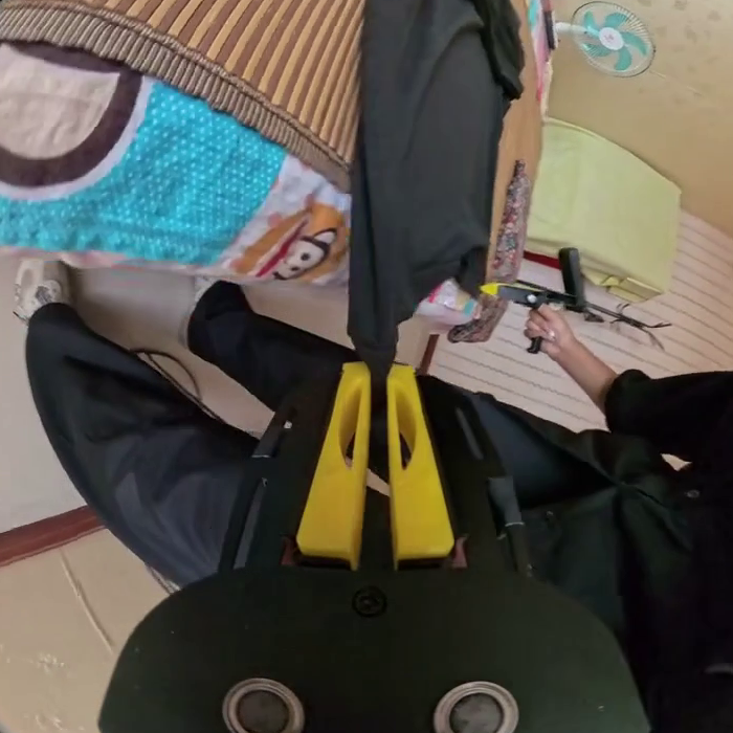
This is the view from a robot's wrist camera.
farther object (the surface at (545,171) | the surface at (517,383)): surface at (517,383)
spatial distance the surface at (205,204) to the surface at (545,171) (cm): 229.6
range to the surface at (205,204) (cm): 14.4
the surface at (612,256)–the surface at (152,189) distance (cm): 245.5
